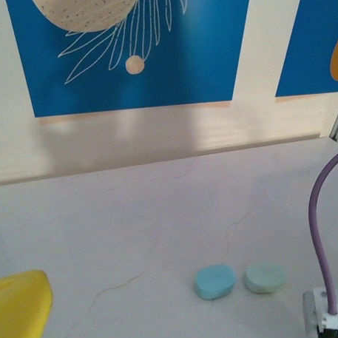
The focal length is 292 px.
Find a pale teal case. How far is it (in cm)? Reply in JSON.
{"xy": [265, 277], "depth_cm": 42.0}
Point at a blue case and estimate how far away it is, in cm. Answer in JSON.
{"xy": [215, 281], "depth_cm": 40.5}
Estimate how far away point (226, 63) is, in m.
0.63
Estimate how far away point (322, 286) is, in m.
0.44
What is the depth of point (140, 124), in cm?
62.8
